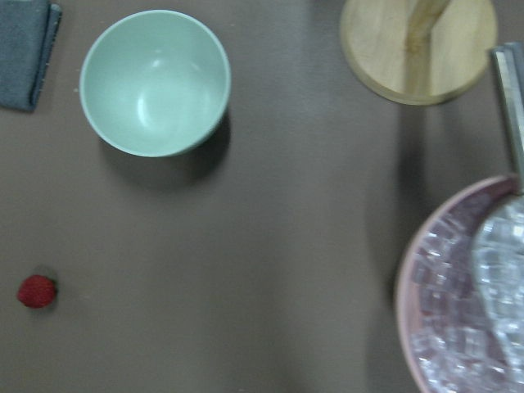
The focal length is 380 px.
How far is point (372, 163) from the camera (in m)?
0.37
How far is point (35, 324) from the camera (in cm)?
37.1
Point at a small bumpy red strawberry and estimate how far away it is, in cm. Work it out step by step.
Position in the image: (37, 292)
Endpoints: (21, 284), (52, 299)
Size in the image = sqrt((52 - 21)^2 + (299 - 284)^2) = 34 px
Physical size ≈ 3.2 cm
Distance = focal length * physical size / size in the image = 380 * 3.2 / 34 = 35.8 cm
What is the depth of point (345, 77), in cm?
37.9
